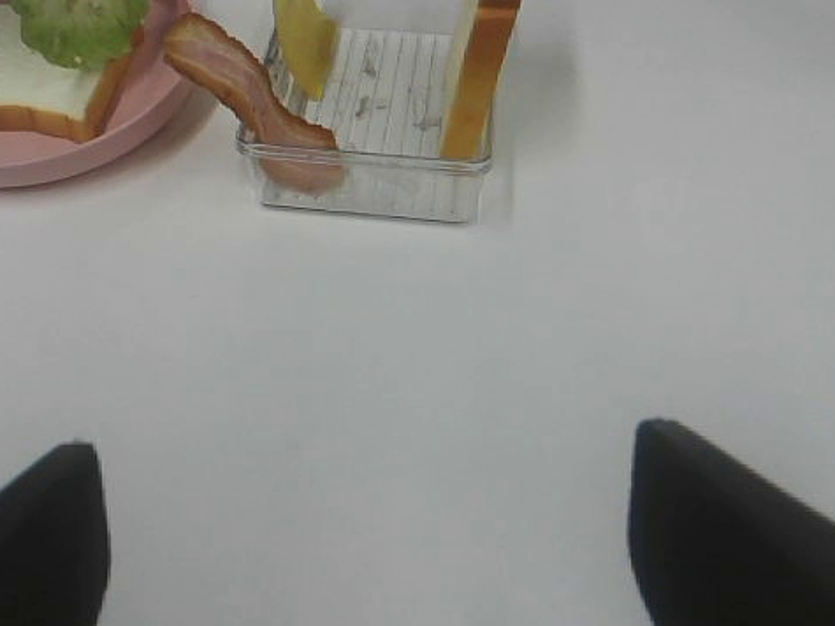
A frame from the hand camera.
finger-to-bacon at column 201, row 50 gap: 36.4cm
